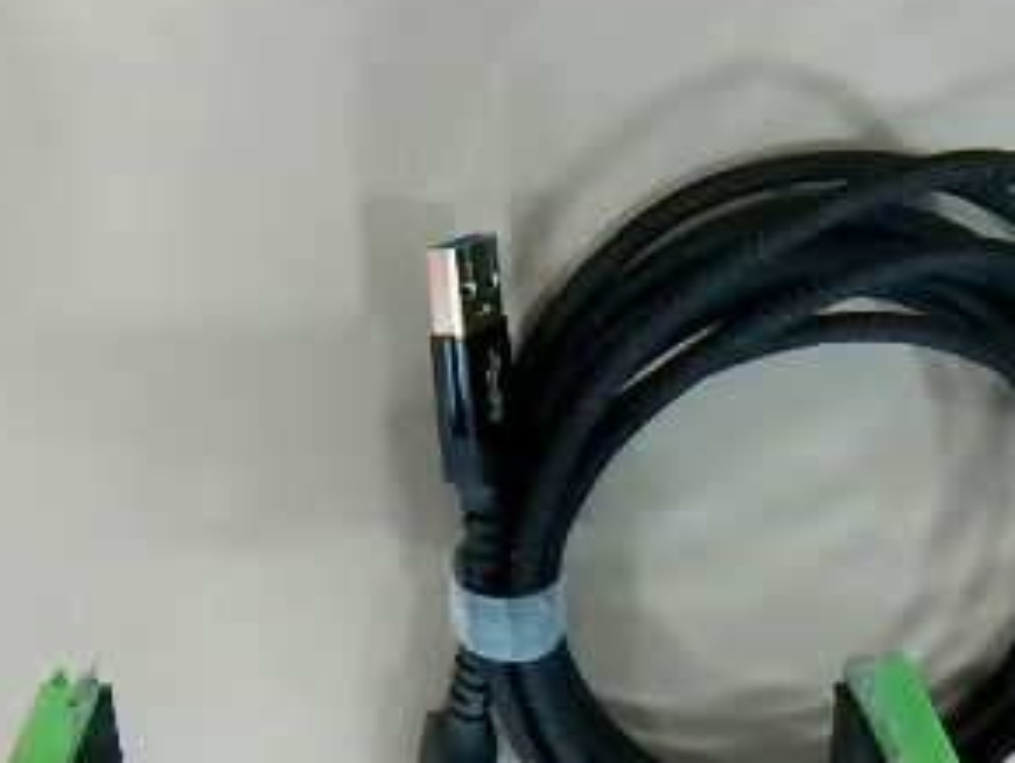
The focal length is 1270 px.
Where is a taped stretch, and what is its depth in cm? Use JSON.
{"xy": [502, 624], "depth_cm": 17.8}
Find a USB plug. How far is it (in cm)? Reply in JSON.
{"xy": [467, 302], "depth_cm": 16.9}
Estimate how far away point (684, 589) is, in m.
0.204
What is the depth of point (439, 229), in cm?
18.2
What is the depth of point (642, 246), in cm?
18.1
